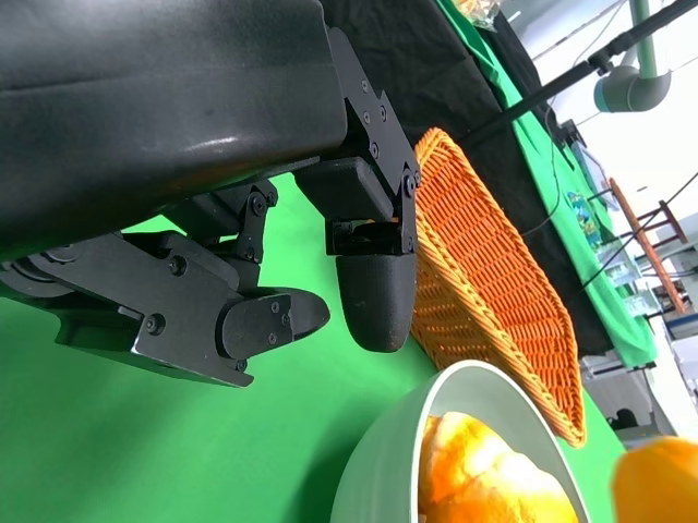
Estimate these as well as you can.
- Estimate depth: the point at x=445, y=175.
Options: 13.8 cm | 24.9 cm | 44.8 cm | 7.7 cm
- 44.8 cm
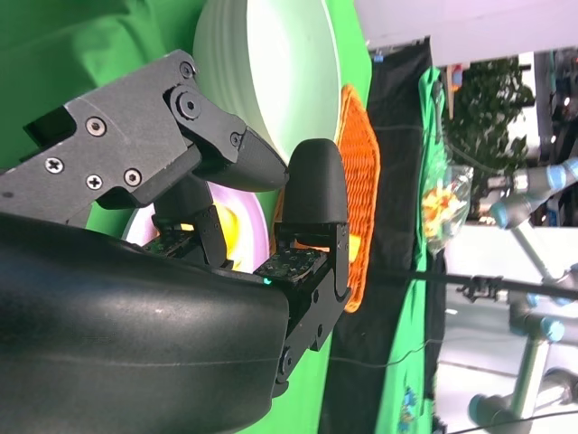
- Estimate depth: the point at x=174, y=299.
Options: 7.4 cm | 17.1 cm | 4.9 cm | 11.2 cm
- 7.4 cm
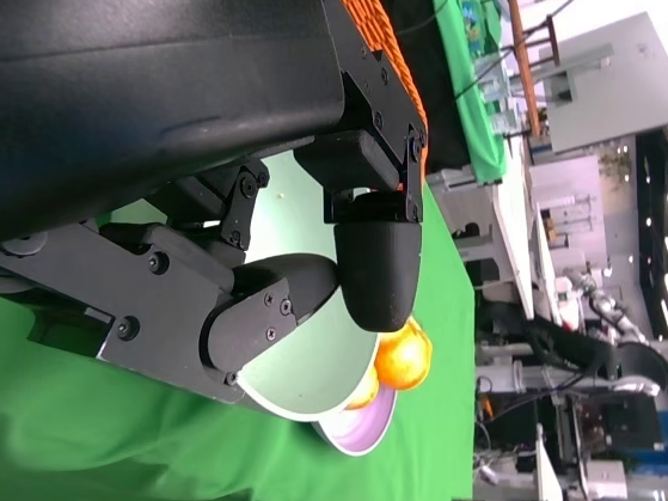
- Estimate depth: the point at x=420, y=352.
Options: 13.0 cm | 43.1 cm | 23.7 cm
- 43.1 cm
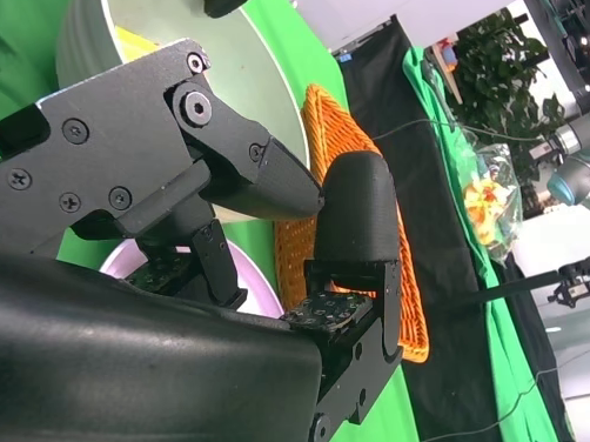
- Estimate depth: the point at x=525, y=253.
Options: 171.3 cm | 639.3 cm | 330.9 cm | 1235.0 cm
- 171.3 cm
